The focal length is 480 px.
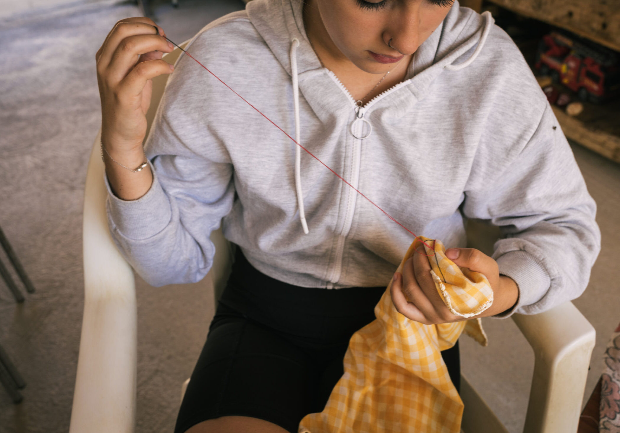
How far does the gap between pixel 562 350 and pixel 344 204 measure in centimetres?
37

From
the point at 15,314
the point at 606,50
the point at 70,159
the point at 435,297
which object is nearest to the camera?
the point at 435,297

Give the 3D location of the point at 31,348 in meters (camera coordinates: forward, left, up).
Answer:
(1.51, 0.87, -0.41)

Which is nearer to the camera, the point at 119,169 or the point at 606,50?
the point at 119,169

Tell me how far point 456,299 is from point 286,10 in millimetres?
505

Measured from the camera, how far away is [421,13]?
60 centimetres

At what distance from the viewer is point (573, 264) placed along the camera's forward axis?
70 centimetres

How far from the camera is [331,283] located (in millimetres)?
848

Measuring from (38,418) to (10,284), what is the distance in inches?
20.1

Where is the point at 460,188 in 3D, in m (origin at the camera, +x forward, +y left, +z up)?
(0.73, -0.23, 0.04)

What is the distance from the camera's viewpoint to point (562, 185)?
2.36 feet

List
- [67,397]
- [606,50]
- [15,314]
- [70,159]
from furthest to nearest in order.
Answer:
[70,159]
[606,50]
[15,314]
[67,397]

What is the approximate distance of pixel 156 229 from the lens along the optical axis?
0.73m

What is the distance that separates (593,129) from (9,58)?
3.68 meters

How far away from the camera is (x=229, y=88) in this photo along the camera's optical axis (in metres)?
0.73

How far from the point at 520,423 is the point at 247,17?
118 centimetres

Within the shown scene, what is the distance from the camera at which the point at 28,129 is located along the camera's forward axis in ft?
8.50

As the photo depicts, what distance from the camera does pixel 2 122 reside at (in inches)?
105

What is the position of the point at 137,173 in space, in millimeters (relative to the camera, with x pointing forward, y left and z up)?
(688, 246, 62)

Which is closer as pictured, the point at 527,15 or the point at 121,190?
the point at 121,190

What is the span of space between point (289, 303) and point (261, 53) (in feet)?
1.39

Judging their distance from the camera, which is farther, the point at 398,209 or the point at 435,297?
the point at 398,209

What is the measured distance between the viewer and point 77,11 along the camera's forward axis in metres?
4.16
